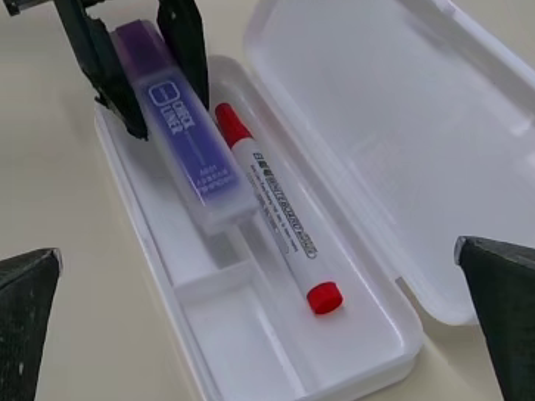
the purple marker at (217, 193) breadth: 0.028 meters
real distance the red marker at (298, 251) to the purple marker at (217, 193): 0.046 meters
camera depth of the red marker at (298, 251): 0.254 meters
